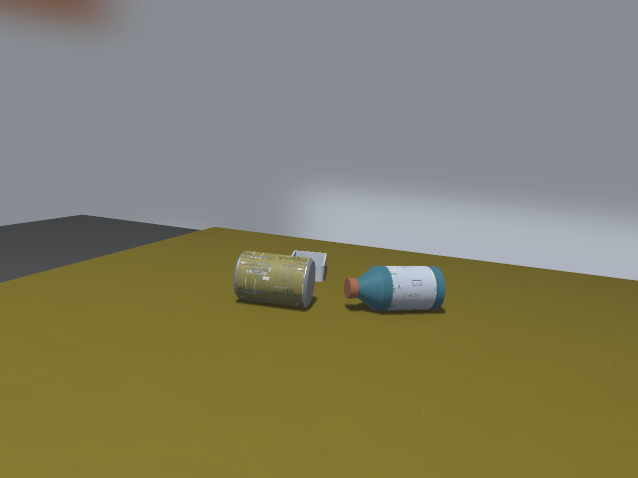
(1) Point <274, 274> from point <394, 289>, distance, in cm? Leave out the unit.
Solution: 17.5
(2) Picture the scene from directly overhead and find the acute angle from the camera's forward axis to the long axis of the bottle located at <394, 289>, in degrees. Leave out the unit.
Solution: 73
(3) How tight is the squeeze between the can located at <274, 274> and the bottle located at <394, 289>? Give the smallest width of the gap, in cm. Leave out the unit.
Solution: 4.7
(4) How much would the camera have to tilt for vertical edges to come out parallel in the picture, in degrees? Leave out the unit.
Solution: 10
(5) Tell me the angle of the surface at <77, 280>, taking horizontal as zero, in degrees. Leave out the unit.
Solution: 0
